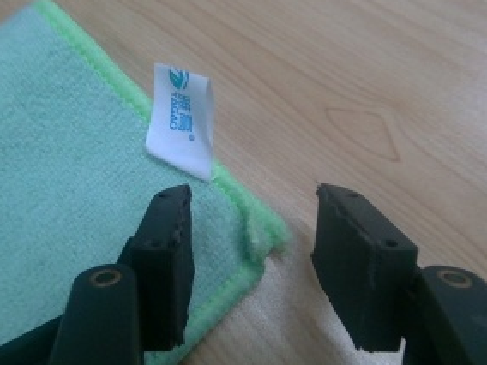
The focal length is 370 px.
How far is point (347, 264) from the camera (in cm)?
8.1
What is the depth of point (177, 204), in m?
0.09
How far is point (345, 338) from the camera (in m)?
0.11
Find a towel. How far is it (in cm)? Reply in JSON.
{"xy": [12, 179], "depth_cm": 11.2}
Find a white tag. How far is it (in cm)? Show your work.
Pixel: (179, 143)
Edges: (177, 166), (188, 73)
Size in pixels = sqrt((188 - 177)**2 + (166 - 73)**2) = 94 px
True size ~ 2.8 cm
Distance from the camera = focal length * true size / size in pixels = 370 * 2.8 / 94 = 11.0 cm
